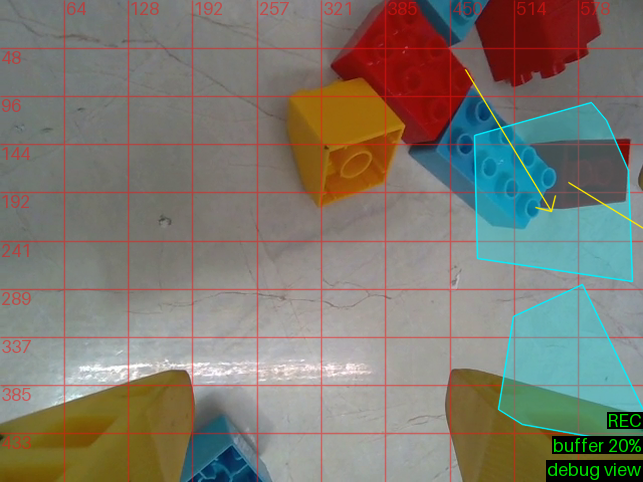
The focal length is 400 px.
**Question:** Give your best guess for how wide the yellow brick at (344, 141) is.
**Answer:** 42mm

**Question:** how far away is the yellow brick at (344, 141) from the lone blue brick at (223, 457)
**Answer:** 124mm

